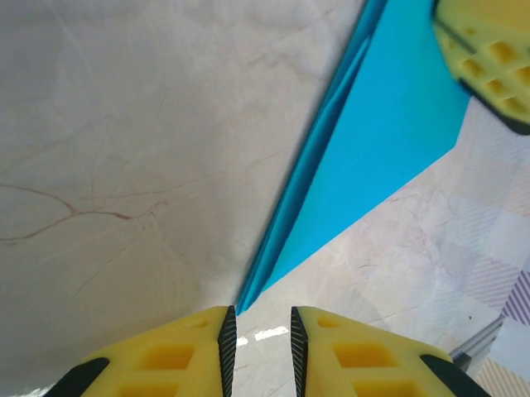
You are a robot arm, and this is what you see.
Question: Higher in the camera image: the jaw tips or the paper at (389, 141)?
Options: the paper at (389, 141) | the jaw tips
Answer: the paper at (389, 141)

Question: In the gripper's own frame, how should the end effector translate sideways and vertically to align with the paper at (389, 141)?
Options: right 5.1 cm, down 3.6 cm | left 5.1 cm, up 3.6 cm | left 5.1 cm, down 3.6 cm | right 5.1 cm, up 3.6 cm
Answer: right 5.1 cm, up 3.6 cm

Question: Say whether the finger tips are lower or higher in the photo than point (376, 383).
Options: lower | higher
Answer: higher

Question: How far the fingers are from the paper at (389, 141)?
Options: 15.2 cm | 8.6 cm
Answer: 8.6 cm

